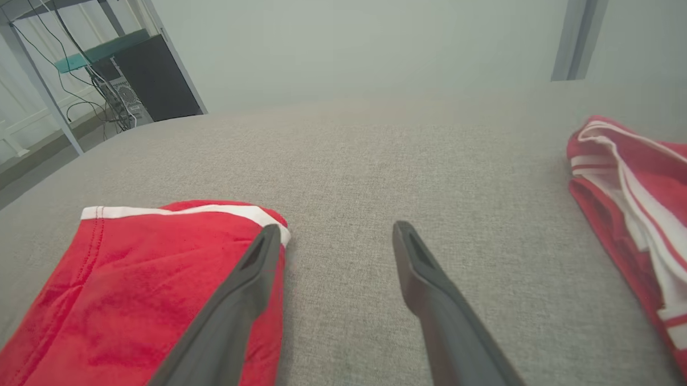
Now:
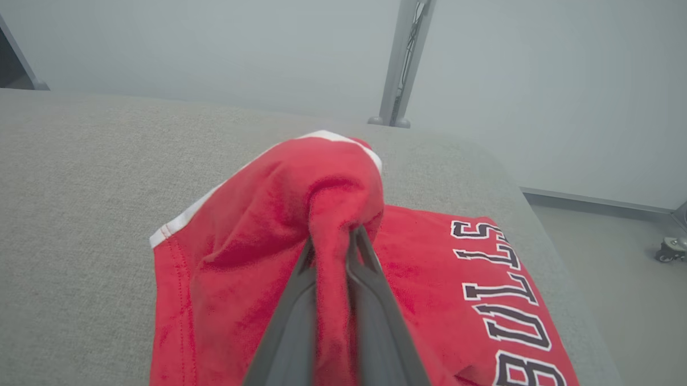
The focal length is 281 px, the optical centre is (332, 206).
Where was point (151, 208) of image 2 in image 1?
[378, 179]
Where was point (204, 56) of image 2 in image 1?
[339, 54]
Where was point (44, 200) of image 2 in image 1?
[267, 187]
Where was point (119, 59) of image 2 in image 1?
[264, 78]
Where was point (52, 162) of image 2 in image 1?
[257, 158]
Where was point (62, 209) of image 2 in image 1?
[288, 193]
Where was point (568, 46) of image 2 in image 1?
out of view
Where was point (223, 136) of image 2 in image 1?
[407, 107]
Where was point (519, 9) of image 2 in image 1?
out of view
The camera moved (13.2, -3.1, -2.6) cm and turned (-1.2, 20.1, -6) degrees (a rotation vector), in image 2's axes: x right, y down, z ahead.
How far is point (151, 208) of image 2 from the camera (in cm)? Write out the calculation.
Match in image 1: (378, 179)
Lens distortion: small
With the camera's turn undone = (378, 179) rotated by (1.2, -20.1, 6) degrees = (281, 173)
Shift in x = 281 - 151 = 130 px
Pixels from centre = 281 - 332 = -51 px
Depth = (focal length * move right - pixels from centre * move ahead) / shift = (281 * 13.2 - (-51) * (-2.6)) / 130 = (3709.2 - 132.6) / 130 = 3576.6 / 130 = 27.5 cm
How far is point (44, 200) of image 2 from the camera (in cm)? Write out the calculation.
Match in image 1: (267, 187)
Lens distortion: too large to triangulate
Depth ≈ 27.9 cm
